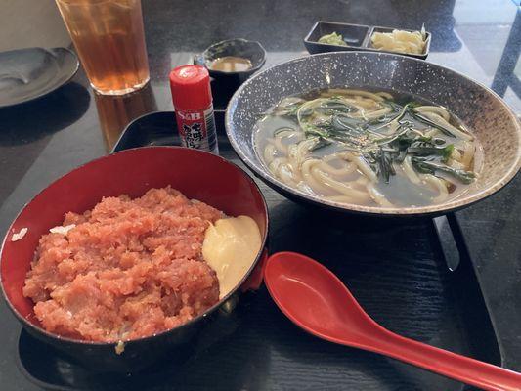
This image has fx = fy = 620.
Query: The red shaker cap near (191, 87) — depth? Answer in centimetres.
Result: About 47.1 centimetres.
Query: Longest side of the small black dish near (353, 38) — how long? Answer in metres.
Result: About 0.141 metres.
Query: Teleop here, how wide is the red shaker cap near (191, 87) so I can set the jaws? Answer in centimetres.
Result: About 3.5 centimetres.
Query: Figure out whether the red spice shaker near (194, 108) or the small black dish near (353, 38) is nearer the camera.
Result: The red spice shaker.
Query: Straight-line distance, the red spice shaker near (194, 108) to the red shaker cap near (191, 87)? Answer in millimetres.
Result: About 19 millimetres.
